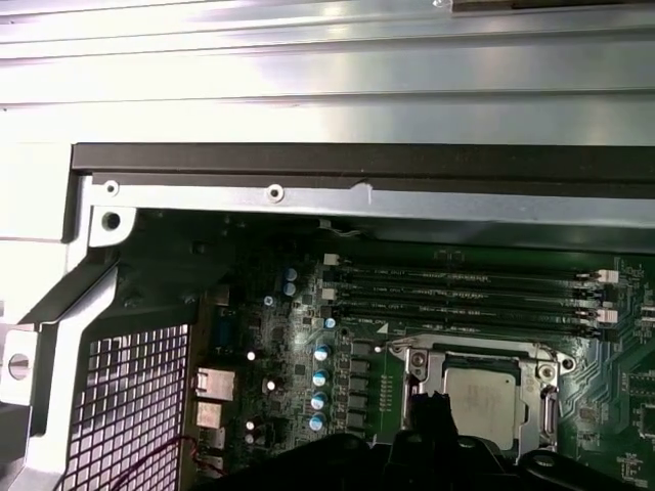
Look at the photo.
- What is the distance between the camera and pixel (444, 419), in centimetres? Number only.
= 12.1
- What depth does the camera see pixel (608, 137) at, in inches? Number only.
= 9.3
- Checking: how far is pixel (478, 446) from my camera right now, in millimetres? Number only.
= 105
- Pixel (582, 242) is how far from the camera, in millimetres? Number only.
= 205
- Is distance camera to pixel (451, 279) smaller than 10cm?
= no
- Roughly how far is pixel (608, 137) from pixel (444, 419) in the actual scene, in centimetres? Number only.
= 21.2
